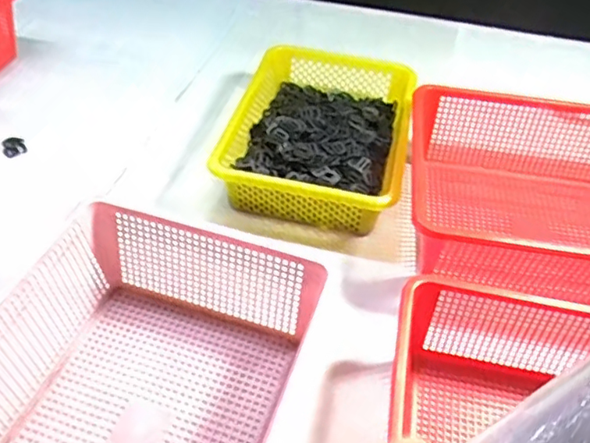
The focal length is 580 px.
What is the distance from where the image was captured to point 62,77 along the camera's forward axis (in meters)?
1.027

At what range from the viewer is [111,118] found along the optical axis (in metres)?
0.973

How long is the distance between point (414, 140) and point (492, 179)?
0.540 ft

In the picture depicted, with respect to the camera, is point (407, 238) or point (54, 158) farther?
point (54, 158)

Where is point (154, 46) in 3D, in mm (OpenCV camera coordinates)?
(-265, -331, 1105)

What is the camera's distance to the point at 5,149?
881 mm

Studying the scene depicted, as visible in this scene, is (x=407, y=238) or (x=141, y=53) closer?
(x=407, y=238)

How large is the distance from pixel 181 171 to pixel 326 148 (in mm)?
220

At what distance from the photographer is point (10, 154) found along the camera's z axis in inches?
34.63

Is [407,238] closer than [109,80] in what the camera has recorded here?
Yes

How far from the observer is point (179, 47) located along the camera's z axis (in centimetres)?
110.8

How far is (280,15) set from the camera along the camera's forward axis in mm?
1304

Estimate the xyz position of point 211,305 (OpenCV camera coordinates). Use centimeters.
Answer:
(-9.9, 10.0, 69.7)

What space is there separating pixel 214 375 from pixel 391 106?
57.7 centimetres

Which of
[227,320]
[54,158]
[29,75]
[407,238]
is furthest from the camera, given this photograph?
[29,75]

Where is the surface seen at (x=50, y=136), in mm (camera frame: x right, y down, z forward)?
(-385, -133, 919)

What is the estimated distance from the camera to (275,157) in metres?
0.857

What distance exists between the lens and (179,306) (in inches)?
27.68

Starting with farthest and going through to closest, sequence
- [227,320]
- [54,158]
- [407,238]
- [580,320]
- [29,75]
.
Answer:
[29,75], [54,158], [407,238], [227,320], [580,320]

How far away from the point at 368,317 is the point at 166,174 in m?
0.374

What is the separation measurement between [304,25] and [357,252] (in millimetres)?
707

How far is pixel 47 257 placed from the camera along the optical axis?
60.7 centimetres

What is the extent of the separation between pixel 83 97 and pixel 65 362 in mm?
521
